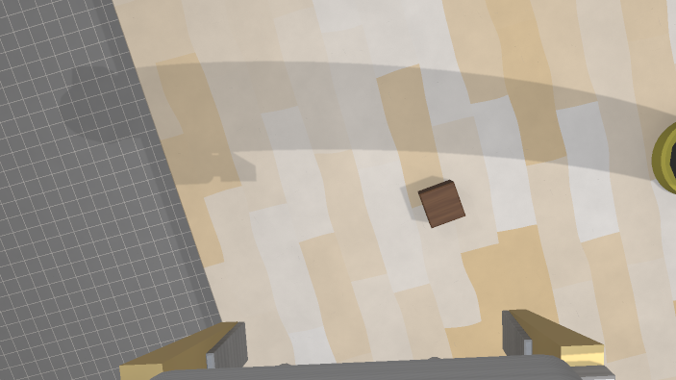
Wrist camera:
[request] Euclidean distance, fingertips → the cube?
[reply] 302 millimeters
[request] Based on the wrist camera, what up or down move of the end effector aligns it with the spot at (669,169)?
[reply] up 58 millimeters
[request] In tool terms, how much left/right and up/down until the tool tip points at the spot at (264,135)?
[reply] left 142 millimeters / up 97 millimeters
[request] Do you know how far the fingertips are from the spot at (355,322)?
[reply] 367 millimeters
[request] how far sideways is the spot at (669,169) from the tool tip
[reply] right 311 millimeters
